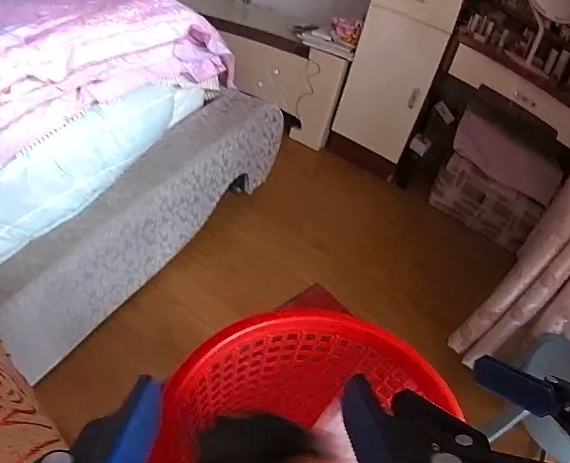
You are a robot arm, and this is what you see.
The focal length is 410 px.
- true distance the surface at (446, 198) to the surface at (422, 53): 53.3 cm
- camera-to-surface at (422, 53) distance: 117.1 cm
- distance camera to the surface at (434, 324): 101.8 cm
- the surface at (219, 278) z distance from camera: 99.0 cm
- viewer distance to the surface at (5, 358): 18.4 cm
